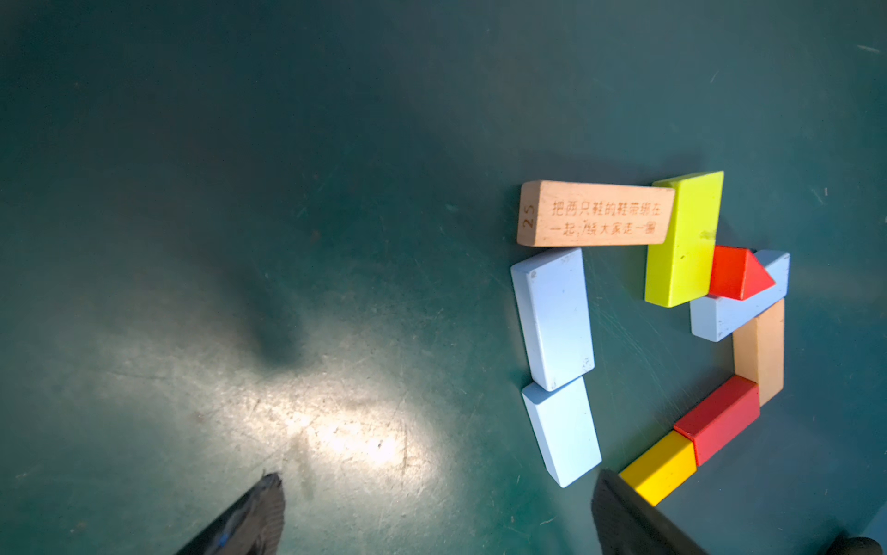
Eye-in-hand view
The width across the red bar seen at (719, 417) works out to 3.1 centimetres.
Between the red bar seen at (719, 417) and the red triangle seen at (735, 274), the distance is 10.4 centimetres.
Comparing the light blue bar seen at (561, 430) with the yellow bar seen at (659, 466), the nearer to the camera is the light blue bar.
